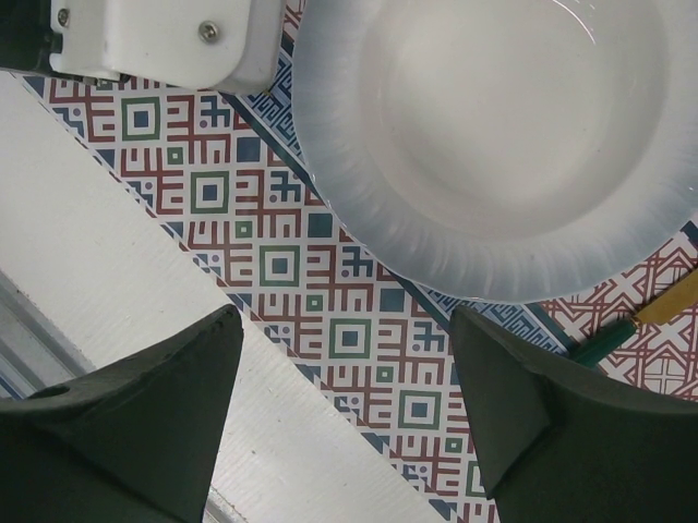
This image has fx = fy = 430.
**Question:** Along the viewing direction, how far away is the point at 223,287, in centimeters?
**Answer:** around 26.4 centimeters

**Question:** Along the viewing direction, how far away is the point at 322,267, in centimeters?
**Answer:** around 25.6 centimeters

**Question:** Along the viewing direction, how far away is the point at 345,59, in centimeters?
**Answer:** around 20.5 centimeters

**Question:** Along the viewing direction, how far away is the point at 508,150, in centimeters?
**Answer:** around 23.0 centimeters

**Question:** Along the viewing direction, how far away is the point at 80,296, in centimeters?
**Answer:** around 27.7 centimeters

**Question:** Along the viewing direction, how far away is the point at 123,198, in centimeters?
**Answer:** around 26.4 centimeters

